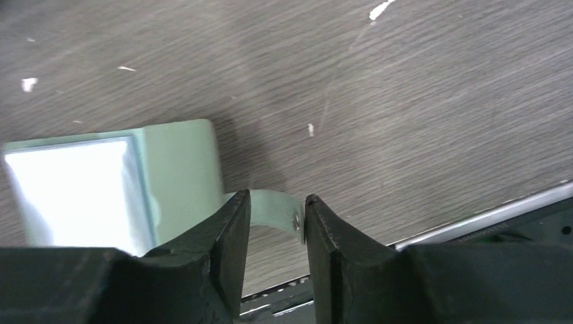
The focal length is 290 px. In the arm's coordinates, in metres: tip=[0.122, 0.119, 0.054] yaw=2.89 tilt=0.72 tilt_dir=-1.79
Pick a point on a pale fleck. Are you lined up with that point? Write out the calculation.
Pale fleck: pixel (28, 82)
Where the gripper would land if lowered vertically: (278, 190)
Offset right in the image ≈ -0.162 m
Offset up in the image ≈ 0.066 m
Image right, in the arm's axes = (cos(yaw), sin(yaw)) = (cos(2.89), sin(2.89)) = (-0.969, 0.249)
Image up, in the arm's axes = (-sin(yaw), cos(yaw)) = (-0.249, -0.969)
Move = offset right × image right + offset up × image up = -0.162 × (-0.969, 0.249) + 0.066 × (-0.249, -0.969) = (0.141, -0.104) m
Goal = tip + move = (0.122, 0.119) + (0.141, -0.104) = (0.263, 0.015) m
Distance to move = √(0.141² + (-0.104)²) = 0.175 m
Lined up (within 0.02 m)? 0.175 ≥ 0.02, so no
